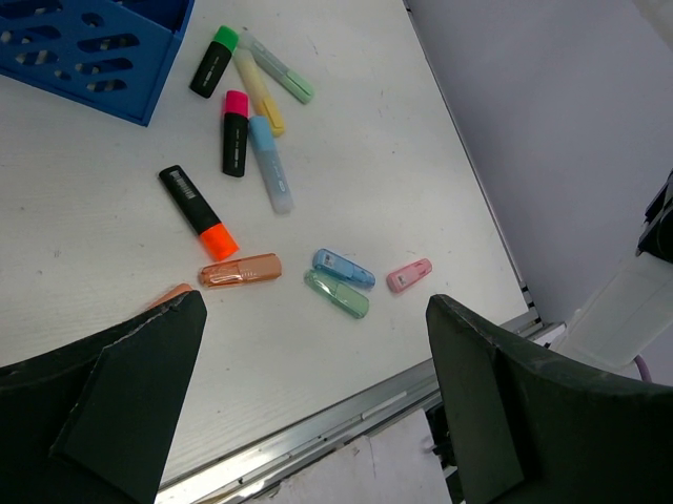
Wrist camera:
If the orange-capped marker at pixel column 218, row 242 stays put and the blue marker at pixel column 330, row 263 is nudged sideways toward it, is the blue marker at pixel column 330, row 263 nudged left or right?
Left
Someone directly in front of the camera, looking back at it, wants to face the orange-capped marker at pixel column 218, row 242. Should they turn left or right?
Right
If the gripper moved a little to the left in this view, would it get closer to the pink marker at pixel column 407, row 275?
No
